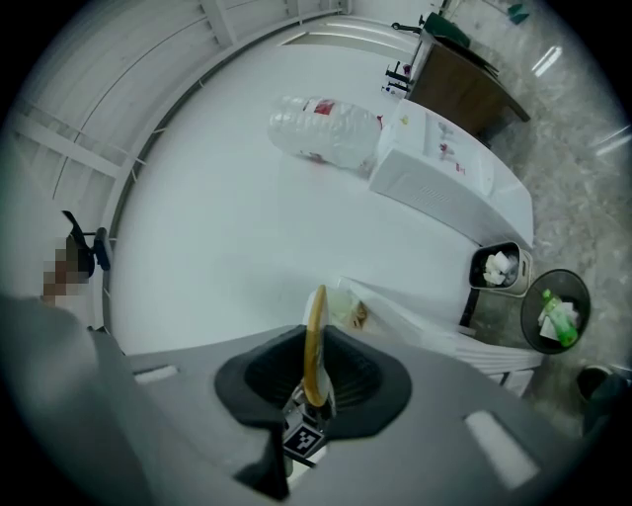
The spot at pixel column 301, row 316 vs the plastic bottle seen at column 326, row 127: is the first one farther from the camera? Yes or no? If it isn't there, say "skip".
Yes
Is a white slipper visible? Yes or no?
No
